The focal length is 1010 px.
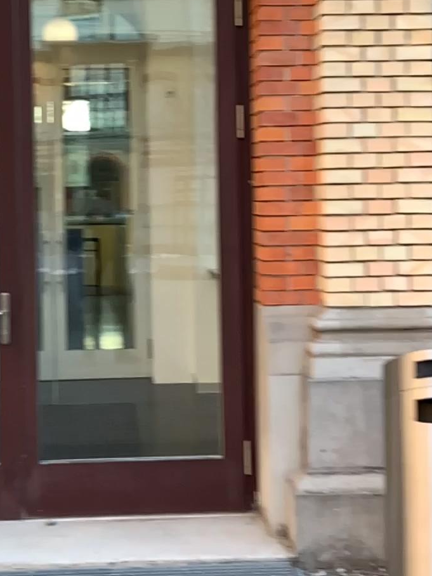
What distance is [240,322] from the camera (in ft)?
16.5

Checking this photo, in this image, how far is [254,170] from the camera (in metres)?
4.84

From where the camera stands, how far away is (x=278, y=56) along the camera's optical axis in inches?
184

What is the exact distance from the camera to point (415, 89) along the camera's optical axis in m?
4.59

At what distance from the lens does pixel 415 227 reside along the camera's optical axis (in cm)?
464

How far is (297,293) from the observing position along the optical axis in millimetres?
4751

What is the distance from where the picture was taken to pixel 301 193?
184 inches

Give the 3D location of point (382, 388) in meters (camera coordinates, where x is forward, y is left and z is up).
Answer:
(4.57, -0.73, -0.44)

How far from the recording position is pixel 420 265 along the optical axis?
15.3ft

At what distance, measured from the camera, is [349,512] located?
457 cm
